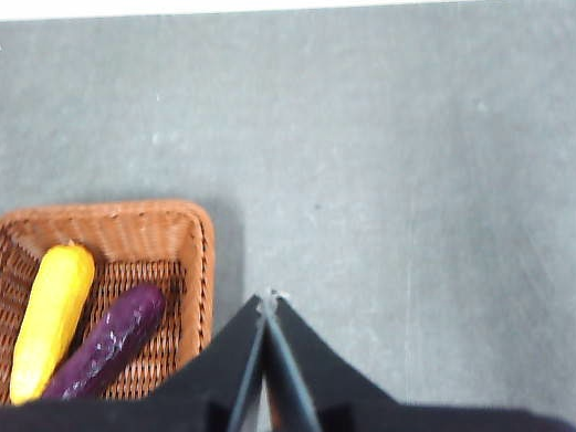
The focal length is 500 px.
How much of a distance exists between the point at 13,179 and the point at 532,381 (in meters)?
0.52

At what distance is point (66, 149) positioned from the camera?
525mm

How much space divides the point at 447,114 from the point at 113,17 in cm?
42.0

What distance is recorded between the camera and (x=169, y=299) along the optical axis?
442mm

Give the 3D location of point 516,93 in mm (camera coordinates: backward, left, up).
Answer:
(-563, -254, 136)

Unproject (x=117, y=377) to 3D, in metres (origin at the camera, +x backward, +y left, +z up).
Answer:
(-0.393, 0.135, -0.128)

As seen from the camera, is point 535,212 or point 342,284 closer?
point 342,284

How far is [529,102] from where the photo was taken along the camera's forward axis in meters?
0.56

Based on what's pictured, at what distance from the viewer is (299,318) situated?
0.360 ft

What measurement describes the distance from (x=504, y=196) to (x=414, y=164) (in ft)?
0.30

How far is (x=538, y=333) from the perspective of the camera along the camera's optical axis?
440 mm

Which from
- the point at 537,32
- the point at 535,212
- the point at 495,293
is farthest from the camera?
the point at 537,32

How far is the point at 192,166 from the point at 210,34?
0.622 feet

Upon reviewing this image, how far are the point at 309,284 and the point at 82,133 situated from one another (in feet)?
0.97

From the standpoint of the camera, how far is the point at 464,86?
56.7 cm

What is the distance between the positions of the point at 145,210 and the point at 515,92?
422 mm

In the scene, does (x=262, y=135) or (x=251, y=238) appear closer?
(x=251, y=238)

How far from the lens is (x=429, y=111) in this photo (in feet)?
1.81

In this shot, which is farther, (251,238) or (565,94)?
(565,94)

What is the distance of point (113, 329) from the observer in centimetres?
38.4

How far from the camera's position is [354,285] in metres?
0.46

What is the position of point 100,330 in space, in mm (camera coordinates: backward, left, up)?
(-384, 146, -89)

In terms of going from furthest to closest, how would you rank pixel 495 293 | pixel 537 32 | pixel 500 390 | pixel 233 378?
pixel 537 32 > pixel 495 293 > pixel 500 390 > pixel 233 378
